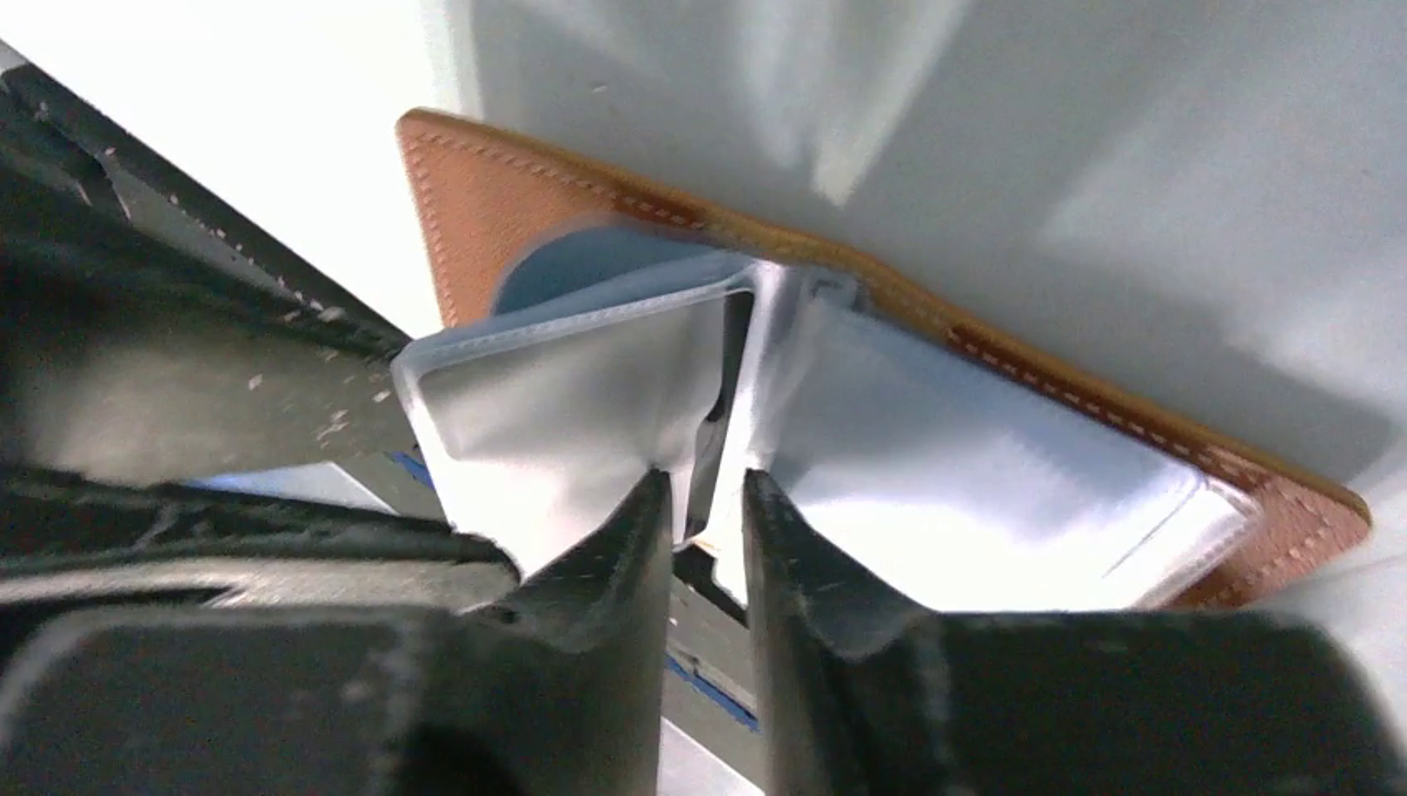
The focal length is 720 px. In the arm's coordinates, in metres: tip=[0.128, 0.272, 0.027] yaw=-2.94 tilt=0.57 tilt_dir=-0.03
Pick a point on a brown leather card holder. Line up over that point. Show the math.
Brown leather card holder: pixel (505, 189)
Going straight down, the gripper lands at: (709, 480)
Offset right in the picture ≈ -0.048 m
Offset up in the picture ≈ 0.052 m
Picture right, in the arm's axes = (cos(yaw), sin(yaw)) = (cos(-2.94), sin(-2.94)) = (-0.980, -0.200)
Picture up, in the arm's axes = (-sin(yaw), cos(yaw)) = (0.200, -0.980)
Move = offset right × picture right + offset up × picture up = -0.048 × (-0.980, -0.200) + 0.052 × (0.200, -0.980) = (0.057, -0.041) m
Goal = tip + move = (0.128, 0.272) + (0.057, -0.041) = (0.185, 0.231) m
Distance to move = √(0.057² + (-0.041)²) = 0.070 m
Lined up before the move (within 0.02 m)? 0.070 ≥ 0.02, so no
